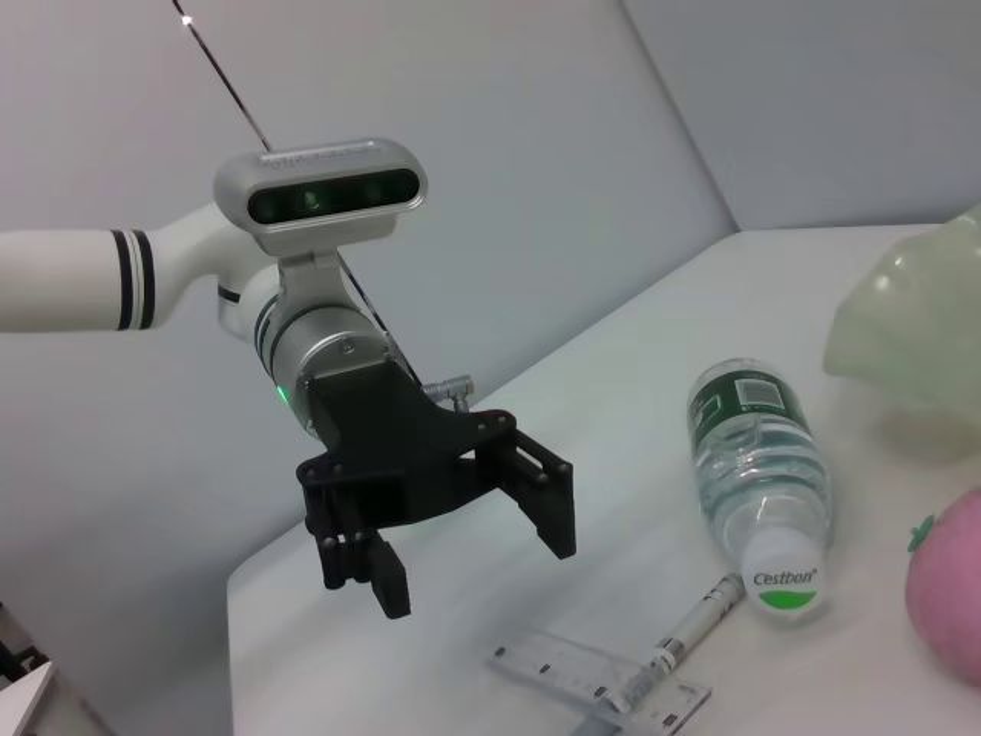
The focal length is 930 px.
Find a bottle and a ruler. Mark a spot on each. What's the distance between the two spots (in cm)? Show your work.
Bottle: at (759, 468), depth ≈ 41.1 cm
Ruler: at (590, 681), depth ≈ 40.7 cm
Offset across the image ≈ 11.9 cm
Depth offset = 41.1 - 40.7 = 0.4 cm
Total distance = √(offset across the image² + depth offset²) = √(11.9² + 0.4²) = 11.9 cm
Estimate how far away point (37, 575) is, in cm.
77.9
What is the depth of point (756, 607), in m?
0.406
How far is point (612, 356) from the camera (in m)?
0.800
